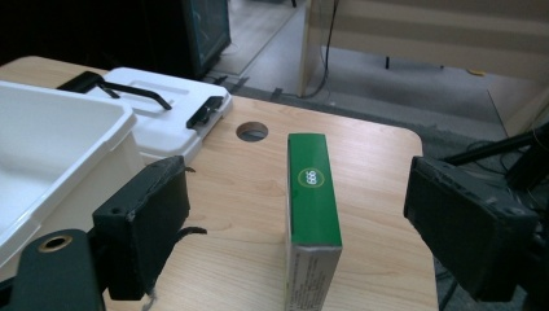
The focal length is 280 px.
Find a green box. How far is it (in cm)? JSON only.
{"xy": [313, 241], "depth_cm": 14.5}
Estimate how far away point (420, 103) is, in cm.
168.9
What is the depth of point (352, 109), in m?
1.614
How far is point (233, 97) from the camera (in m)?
0.500
